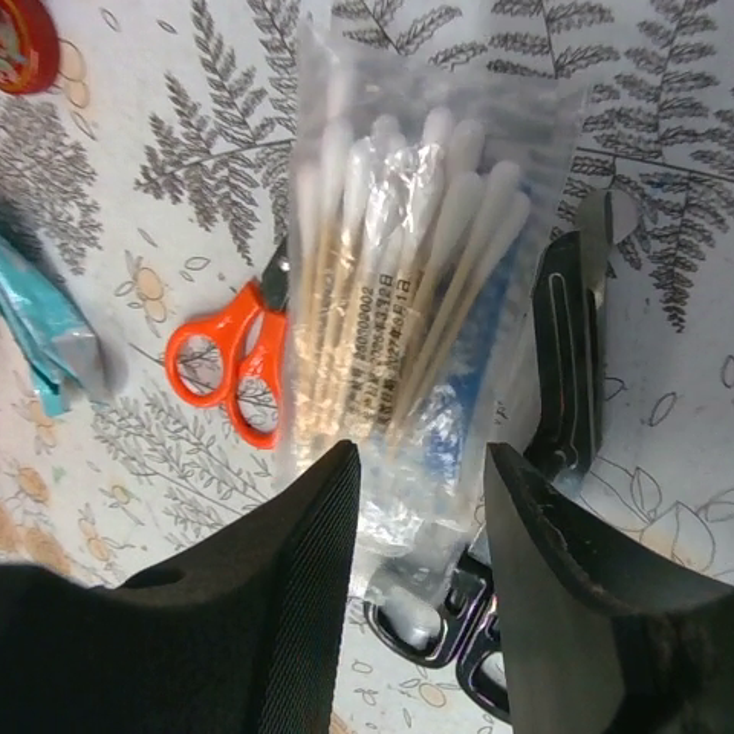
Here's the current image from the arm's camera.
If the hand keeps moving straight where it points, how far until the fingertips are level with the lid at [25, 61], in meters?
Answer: 0.085 meters
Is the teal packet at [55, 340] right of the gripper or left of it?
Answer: left
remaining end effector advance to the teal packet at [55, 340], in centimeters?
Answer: 5.8 centimeters
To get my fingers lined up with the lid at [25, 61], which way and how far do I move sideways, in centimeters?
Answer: 10.0 centimeters to the left
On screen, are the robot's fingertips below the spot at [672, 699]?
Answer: no
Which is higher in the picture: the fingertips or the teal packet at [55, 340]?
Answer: the teal packet at [55, 340]
